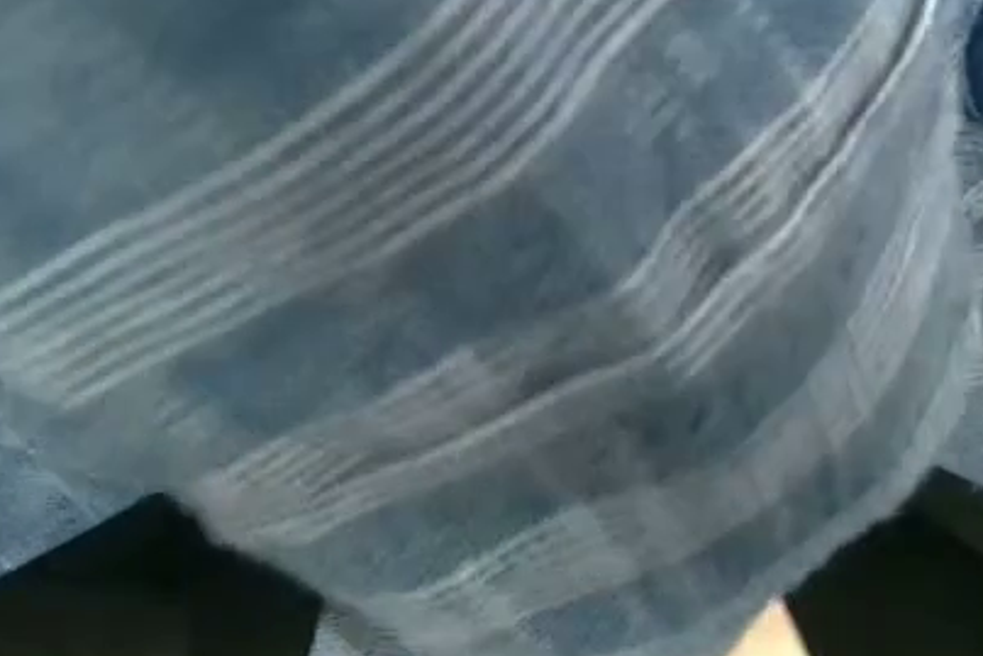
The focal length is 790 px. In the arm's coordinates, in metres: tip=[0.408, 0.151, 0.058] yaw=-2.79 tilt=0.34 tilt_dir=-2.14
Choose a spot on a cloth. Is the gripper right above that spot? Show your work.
Cloth: pixel (506, 442)
Going straight down, the gripper lands at: (535, 414)
Offset right in the image: about -0.020 m
Offset up in the image: about 0.014 m (as if seen from straight overhead; perspective puts the point's pixel below the landing spot)
Image right, in the arm's axes = (cos(yaw), sin(yaw)) = (cos(-2.79), sin(-2.79)) = (-0.939, -0.344)
Image up, in the arm's axes = (-sin(yaw), cos(yaw)) = (0.344, -0.939)
Move = offset right * image right + offset up * image up = -0.020 * (-0.939, -0.344) + 0.014 * (0.344, -0.939) = (0.024, -0.006) m
New position = tip + move = (0.408, 0.151) + (0.024, -0.006) = (0.432, 0.145) m
Length of the move = sqrt(0.024^2 + (-0.006)^2) = 0.025 m
Lined up (within 0.02 m)? 0.025 >= 0.02, so no
